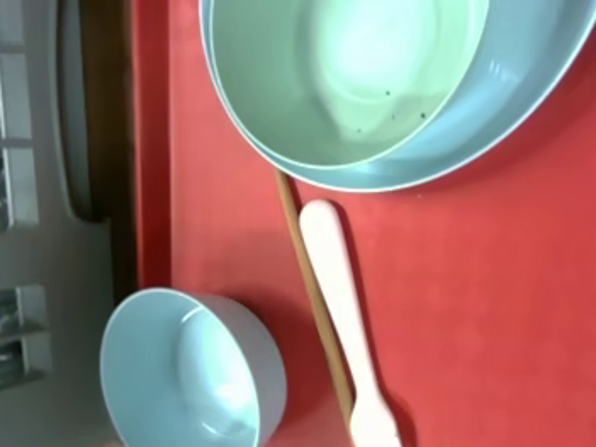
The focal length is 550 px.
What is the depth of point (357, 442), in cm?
28.8
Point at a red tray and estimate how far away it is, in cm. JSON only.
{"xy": [564, 269], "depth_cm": 22.9}
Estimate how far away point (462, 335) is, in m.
0.257
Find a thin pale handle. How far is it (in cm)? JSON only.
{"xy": [320, 220], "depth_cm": 27.9}
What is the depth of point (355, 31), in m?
0.253
